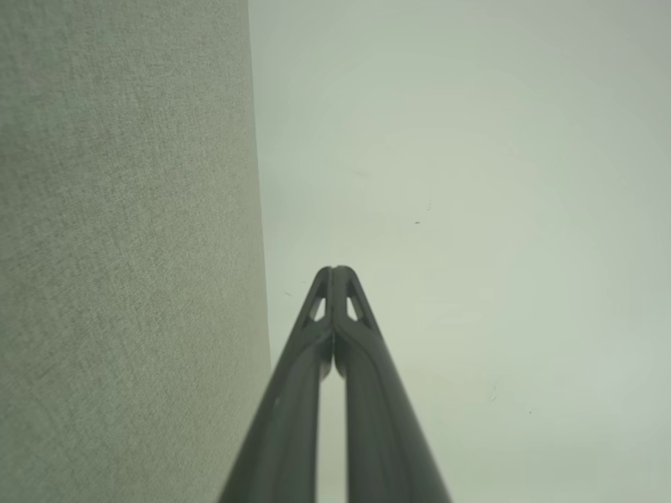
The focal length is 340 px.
The photo places pixel (x=640, y=276) at a depth of 523 millimetres.
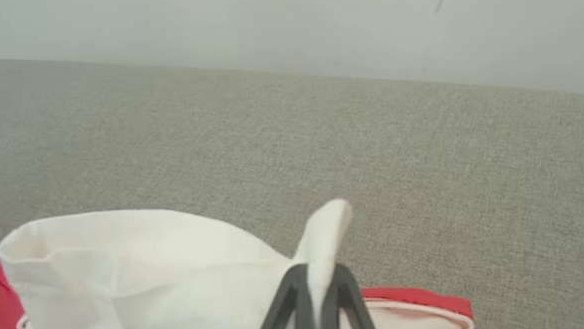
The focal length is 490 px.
The photo places pixel (x=165, y=129) at a depth of 357 millimetres.
